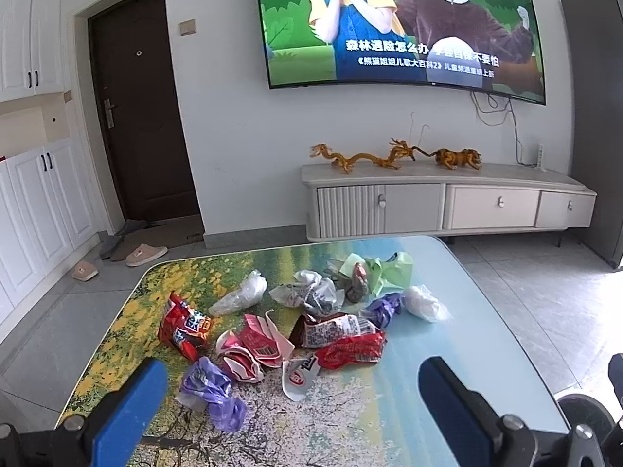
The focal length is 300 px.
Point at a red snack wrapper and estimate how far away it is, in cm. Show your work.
Location: (355, 350)
Edges: (317, 358), (383, 346)
Span in the image = sqrt((383 - 317)^2 + (358 - 346)^2) = 67 px
Physical span ≈ 7.1 cm
Depth = focal length * physical span / span in the image = 300 * 7.1 / 67 = 31.8 cm
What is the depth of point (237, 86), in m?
1.232
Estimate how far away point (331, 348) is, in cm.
29.7
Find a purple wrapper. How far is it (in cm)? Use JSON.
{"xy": [380, 313], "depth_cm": 33.7}
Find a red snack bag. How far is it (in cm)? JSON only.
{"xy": [185, 328], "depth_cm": 34.1}
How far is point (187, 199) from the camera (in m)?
2.143
